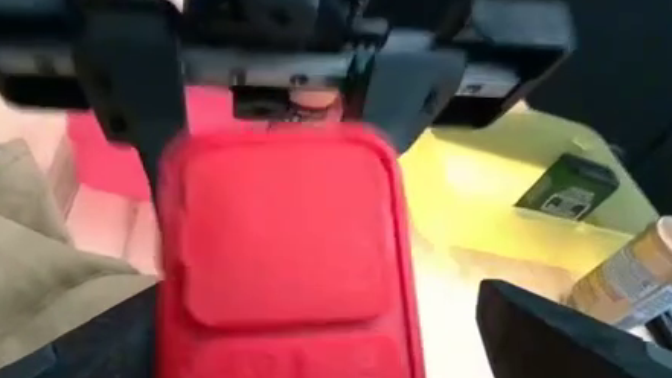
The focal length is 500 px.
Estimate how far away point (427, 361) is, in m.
0.370
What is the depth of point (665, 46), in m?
1.139
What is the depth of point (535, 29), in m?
0.144
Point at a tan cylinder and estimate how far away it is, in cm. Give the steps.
Location: (671, 261)
Edges: (624, 247), (666, 310)
Span in the image = √((666 - 624)² + (310 - 247)²) = 76 px
Actual span ≈ 5.9 cm
Depth = focal length · actual span / span in the image = 500 · 5.9 / 76 = 38.8 cm
